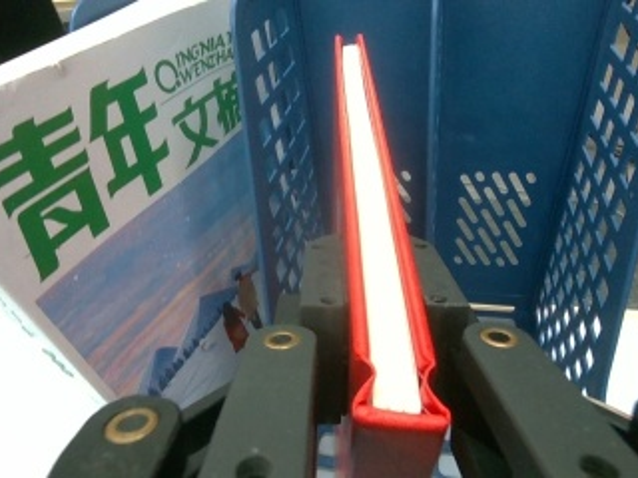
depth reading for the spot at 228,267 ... 10.8 inches
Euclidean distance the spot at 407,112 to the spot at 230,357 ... 7.8 inches
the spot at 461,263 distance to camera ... 13.7 inches
